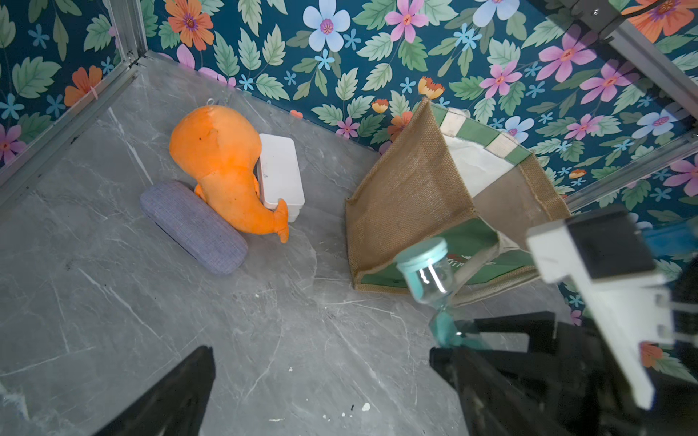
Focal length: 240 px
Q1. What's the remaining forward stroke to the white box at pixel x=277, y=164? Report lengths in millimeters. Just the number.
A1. 344

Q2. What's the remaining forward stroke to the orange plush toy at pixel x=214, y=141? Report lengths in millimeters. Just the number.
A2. 286

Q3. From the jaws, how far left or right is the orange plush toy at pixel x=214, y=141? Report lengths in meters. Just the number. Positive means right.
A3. -0.170

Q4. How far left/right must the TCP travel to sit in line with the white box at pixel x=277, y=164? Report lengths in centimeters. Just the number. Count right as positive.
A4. -10.1

